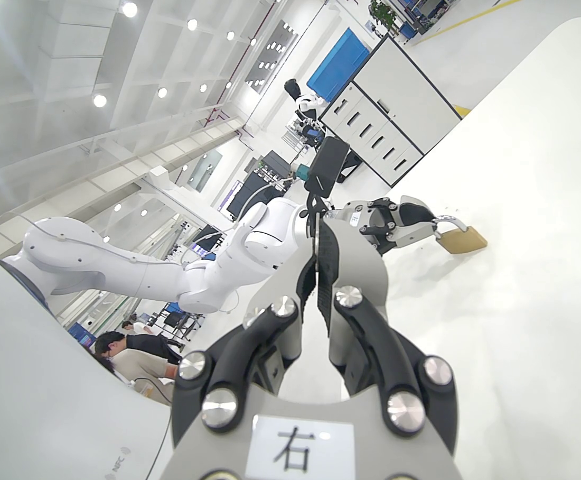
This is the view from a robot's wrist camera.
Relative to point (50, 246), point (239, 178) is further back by 253.0 inches.
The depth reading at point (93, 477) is 10.8 inches.
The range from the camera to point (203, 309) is 22.4 inches.
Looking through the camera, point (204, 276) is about 21.5 inches away.
